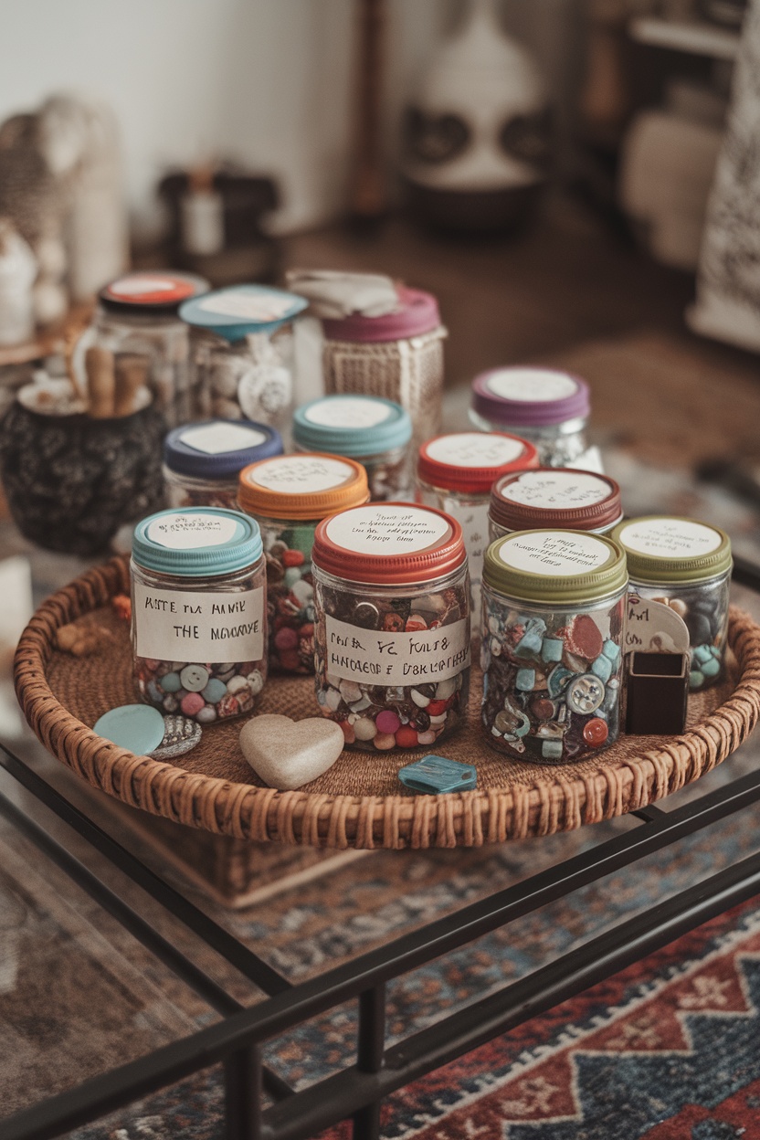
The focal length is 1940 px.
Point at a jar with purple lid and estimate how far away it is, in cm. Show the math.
Position in the image: (391, 358)
Edge pixels: (325, 320), (441, 395)
Span in the image = √((441 - 325)² + (395 - 320)²) = 138 px
True span ≈ 8.7 cm
Depth = focal length × true span / span in the image = 1940 × 8.7 / 138 = 122.3 cm
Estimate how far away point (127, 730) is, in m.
1.00
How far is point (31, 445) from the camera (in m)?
1.29
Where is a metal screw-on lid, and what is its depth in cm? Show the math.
Position in the image: (555, 566)
Edge pixels: (484, 564), (626, 569)
Span in the image = √((626 - 484)² + (569 - 564)²) = 142 px
True span ≈ 7.0 cm
Depth = focal length × true span / span in the image = 1940 × 7.0 / 142 = 95.6 cm
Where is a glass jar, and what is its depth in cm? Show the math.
Position in the image: (391, 626)
Edge pixels: (386, 502), (397, 747)
Span in the image = √((397 - 386)² + (747 - 502)²) = 245 px
True span ≈ 12.3 cm
Depth = focal length × true span / span in the image = 1940 × 12.3 / 245 = 97.4 cm
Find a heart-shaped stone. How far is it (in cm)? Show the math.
Position in the image: (290, 748)
Edge pixels: (240, 748), (342, 748)
Span in the image = 342 - 240 = 102 px
True span ≈ 5.1 cm
Depth = focal length × true span / span in the image = 1940 × 5.1 / 102 = 97.0 cm
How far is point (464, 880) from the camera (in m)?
1.39
